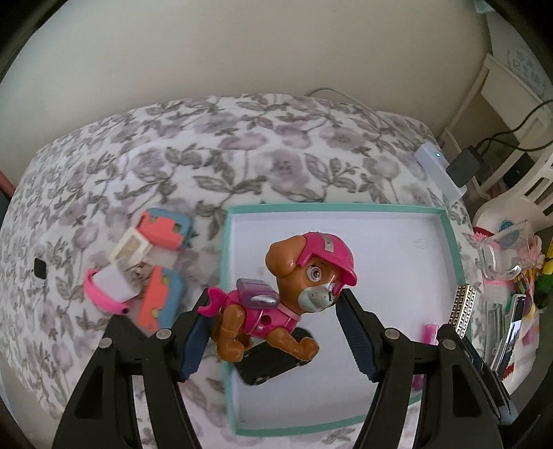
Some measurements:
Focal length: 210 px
range to pixel [332, 106]: 34 centimetres
pixel [279, 351] depth (from camera): 16 centimetres
pixel [378, 117] z-depth: 34 centimetres
distance between pixel [332, 106] and pixel [378, 117]: 10 centimetres
lens-to-pixel [449, 156] distance: 38 centimetres
depth of pixel [281, 58]: 30 centimetres
pixel [441, 302] camera distance: 21 centimetres
viewer distance to pixel [373, 384]: 17 centimetres
